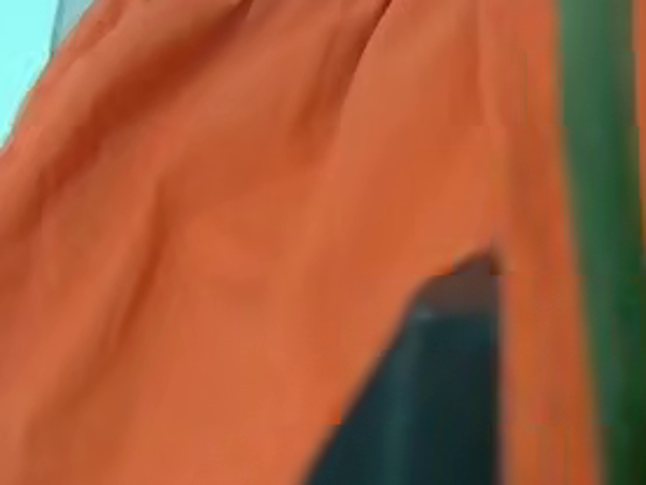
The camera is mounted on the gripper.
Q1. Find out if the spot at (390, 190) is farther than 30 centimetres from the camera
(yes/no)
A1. No

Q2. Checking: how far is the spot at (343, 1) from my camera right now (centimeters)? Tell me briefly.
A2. Somewhere near 28.2 centimetres.

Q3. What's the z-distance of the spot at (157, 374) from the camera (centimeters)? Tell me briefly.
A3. Somewhere near 26.1 centimetres.

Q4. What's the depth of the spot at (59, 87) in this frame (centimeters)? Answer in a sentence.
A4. I'd estimate 28.6 centimetres.

